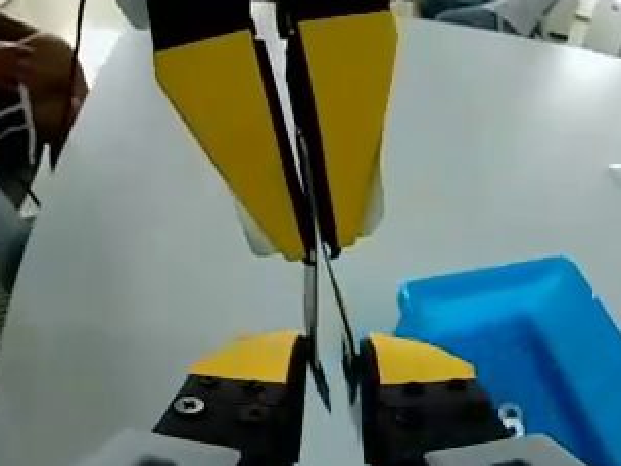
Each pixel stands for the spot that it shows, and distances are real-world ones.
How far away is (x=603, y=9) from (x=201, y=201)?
339.0 centimetres

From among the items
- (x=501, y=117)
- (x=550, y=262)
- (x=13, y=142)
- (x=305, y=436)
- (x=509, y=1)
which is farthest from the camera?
(x=509, y=1)

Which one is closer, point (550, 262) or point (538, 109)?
point (550, 262)

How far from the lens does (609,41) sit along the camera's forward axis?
91.46 inches

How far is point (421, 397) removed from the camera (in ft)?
0.270

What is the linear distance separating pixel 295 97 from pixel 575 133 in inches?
20.54

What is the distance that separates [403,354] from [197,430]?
5.1 cm

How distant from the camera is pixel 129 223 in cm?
27.8

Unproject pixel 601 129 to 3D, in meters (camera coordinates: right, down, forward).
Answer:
(0.411, -0.126, 0.498)

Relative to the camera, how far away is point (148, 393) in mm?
202

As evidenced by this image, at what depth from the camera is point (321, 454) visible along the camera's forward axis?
0.194 meters

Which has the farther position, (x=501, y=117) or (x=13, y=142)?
(x=13, y=142)

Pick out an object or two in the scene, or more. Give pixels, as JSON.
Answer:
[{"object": "tweezers", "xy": [311, 295]}]

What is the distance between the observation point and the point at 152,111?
373mm

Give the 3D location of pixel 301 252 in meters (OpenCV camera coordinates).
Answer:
(-0.002, 0.004, 0.086)

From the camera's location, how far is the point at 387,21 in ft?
0.259

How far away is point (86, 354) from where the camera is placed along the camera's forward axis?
208mm

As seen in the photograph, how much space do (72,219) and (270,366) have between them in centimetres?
23.7
